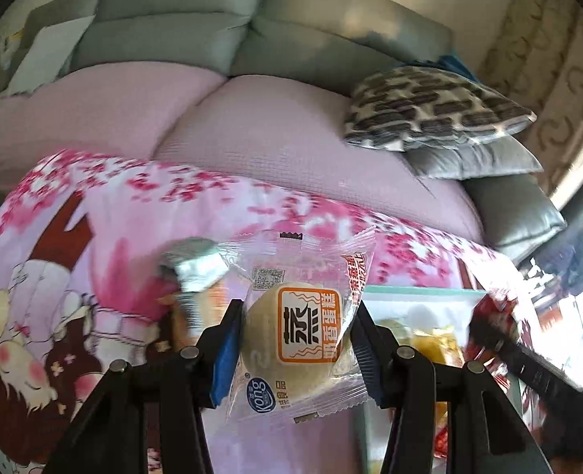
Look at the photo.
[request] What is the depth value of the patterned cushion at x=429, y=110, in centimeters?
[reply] about 38.8 cm
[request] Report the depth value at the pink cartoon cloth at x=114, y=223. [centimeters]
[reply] about 23.0 cm
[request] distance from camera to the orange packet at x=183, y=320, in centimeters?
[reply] about 17.7 cm
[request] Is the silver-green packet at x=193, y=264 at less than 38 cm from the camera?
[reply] yes
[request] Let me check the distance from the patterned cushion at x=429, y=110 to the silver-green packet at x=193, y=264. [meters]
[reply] about 0.487 m
